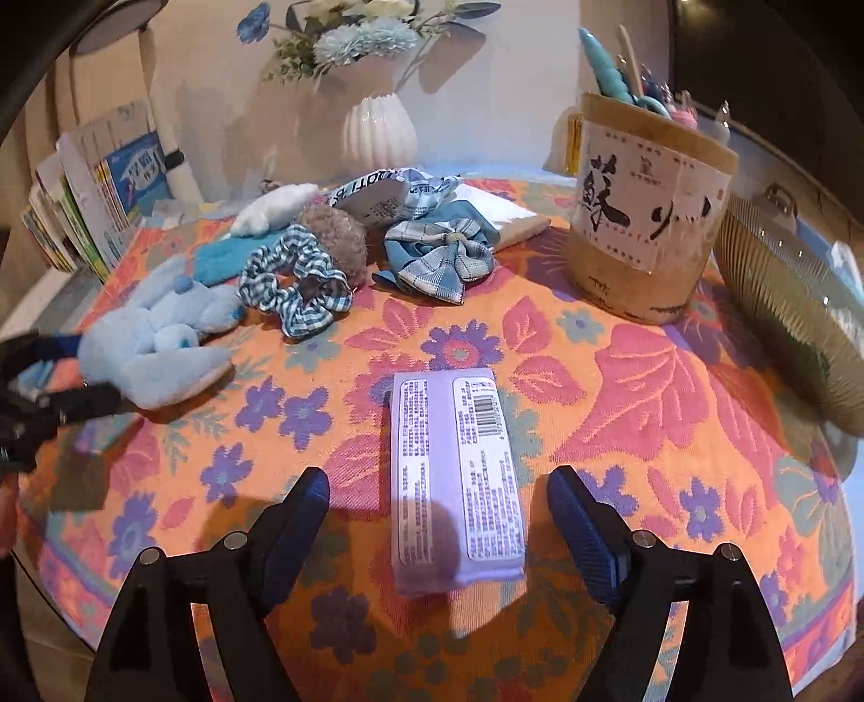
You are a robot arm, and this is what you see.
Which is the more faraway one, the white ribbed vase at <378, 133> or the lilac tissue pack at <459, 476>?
I'd go with the white ribbed vase.
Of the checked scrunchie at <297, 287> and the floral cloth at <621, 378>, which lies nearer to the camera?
That's the floral cloth.
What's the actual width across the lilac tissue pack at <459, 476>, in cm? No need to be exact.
Just about 4 centimetres.
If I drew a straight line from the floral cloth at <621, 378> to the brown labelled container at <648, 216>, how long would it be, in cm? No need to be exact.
roughly 8 centimetres
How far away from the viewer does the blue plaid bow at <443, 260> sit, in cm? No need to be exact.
19 centimetres.
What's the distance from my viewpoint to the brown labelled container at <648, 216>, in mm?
It's 124 millimetres away.
